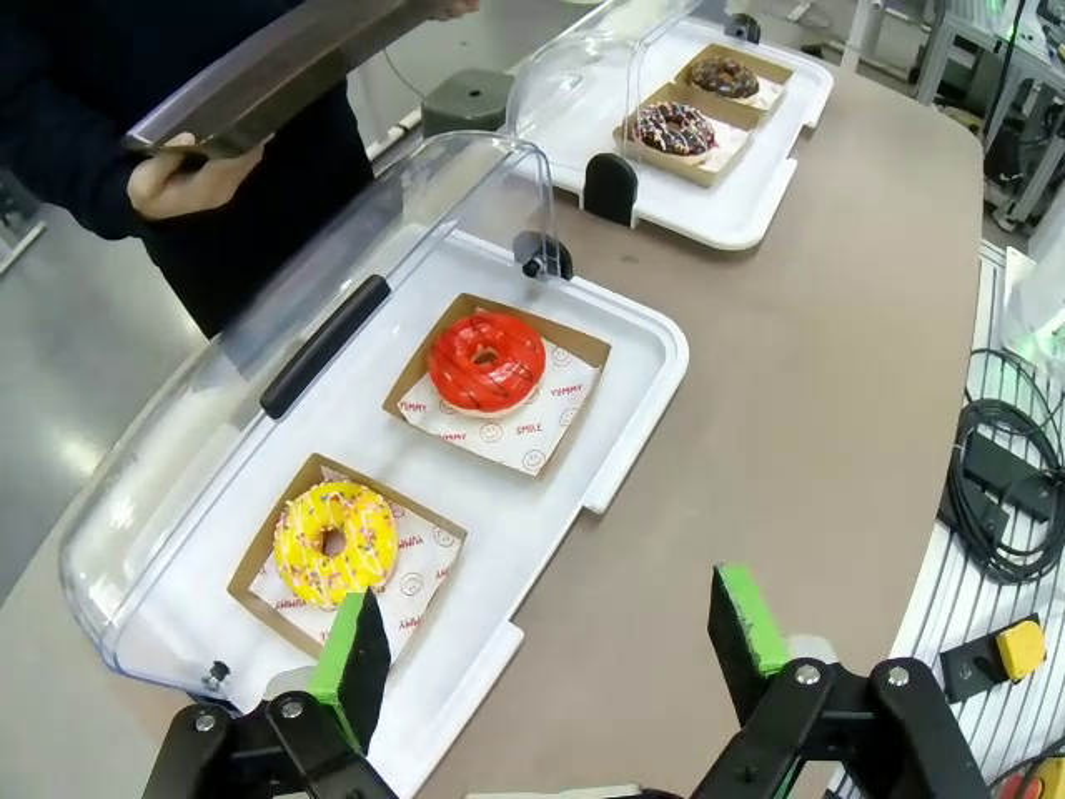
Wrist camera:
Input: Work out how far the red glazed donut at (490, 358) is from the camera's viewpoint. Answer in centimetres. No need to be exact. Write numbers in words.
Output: Forty-nine centimetres
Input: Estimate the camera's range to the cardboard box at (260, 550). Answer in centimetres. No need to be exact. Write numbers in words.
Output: Forty-two centimetres
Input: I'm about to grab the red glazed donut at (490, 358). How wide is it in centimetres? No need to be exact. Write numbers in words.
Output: Nine centimetres
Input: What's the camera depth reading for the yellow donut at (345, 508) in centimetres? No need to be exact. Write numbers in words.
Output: Forty-two centimetres
